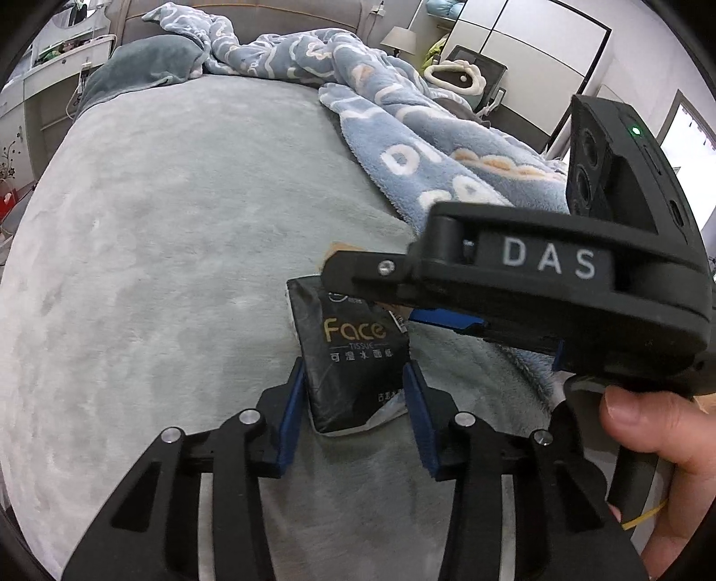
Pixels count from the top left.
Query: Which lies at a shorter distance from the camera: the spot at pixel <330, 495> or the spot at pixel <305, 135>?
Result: spot at pixel <330, 495>
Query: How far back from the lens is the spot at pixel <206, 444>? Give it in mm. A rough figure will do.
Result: 66
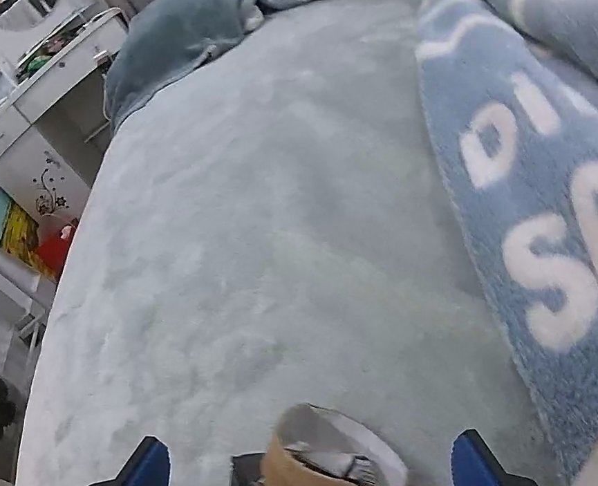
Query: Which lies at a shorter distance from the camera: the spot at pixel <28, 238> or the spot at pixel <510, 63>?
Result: spot at pixel <510, 63>
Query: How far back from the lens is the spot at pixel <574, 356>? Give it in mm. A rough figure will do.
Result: 111
